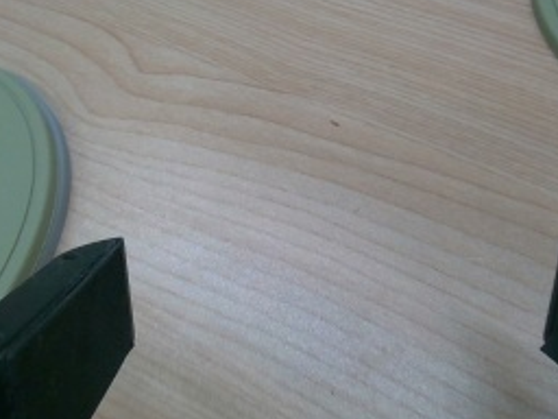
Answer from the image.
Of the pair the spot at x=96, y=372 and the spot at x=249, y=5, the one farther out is the spot at x=249, y=5.
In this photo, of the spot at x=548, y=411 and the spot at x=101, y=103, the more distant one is the spot at x=101, y=103.
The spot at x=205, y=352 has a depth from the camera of 5.0 inches.
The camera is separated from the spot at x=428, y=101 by 6.2 inches.
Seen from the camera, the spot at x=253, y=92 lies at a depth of 6.8 inches.
